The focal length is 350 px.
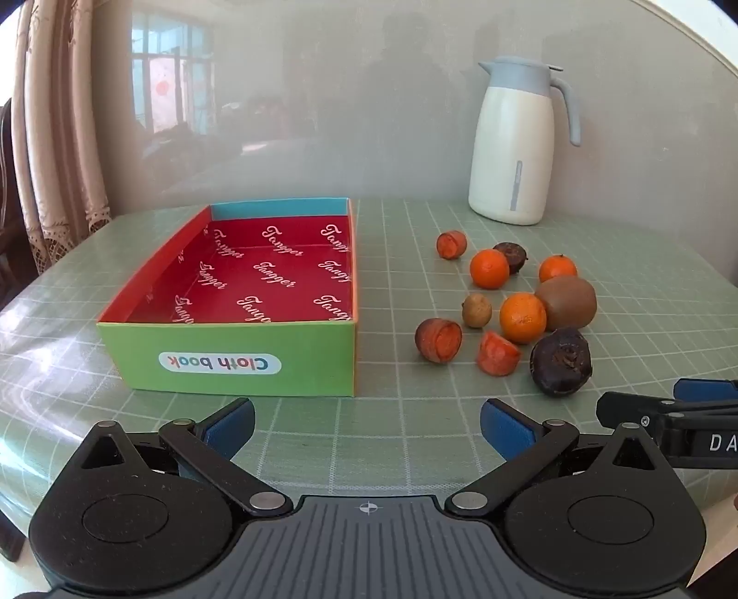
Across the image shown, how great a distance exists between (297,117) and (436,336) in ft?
1.57

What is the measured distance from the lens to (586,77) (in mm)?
415

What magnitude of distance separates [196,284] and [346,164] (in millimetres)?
357

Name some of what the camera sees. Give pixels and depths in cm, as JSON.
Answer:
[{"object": "box", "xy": [231, 355], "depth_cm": 17.6}]

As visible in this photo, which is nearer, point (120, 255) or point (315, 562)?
point (315, 562)

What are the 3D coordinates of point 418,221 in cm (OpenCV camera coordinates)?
(6.8, -13.7, 46.2)

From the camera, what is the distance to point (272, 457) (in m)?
0.16

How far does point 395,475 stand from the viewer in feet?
0.52

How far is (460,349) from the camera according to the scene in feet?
0.80

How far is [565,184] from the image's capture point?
21.11 inches

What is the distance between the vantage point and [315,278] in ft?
1.05

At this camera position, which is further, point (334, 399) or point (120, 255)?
point (120, 255)

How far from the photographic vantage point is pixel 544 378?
19.9 centimetres

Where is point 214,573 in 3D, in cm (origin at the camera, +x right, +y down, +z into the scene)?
(-2.4, 3.9, 3.9)

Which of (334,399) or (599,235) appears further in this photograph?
(599,235)

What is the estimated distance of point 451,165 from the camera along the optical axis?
1.773 feet

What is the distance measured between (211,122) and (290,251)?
36.2 centimetres

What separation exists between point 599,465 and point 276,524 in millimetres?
72
